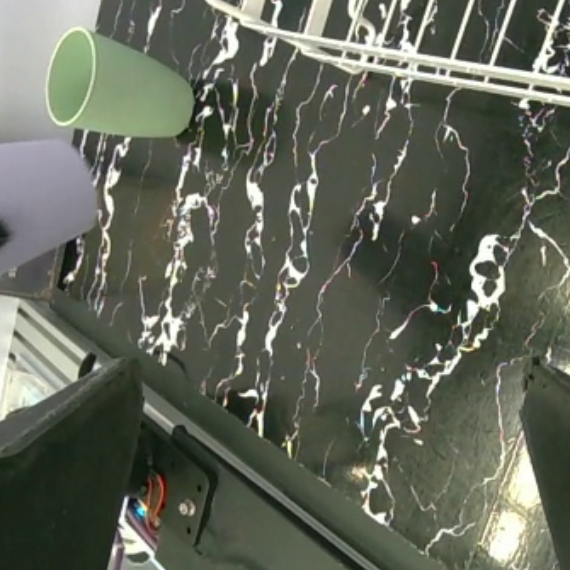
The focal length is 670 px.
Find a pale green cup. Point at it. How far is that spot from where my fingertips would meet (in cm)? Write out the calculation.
Where the fingertips would meet: at (327, 378), depth ≈ 14.9 cm
Pale green cup: at (102, 87), depth ≈ 51.2 cm
Ahead = object depth − fingertip depth = 51.2 − 14.9 = 36.3 cm
Right of the fingertips ≈ -17.7 cm
Down from the fingertips ≈ -17.7 cm
Straight-line distance = √(ahead² + right² + down²) = √(36.3² + (-17.7)² + (-17.7)²) = 44.1 cm
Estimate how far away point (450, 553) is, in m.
0.406
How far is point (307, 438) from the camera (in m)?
0.488
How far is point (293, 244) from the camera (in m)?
0.503
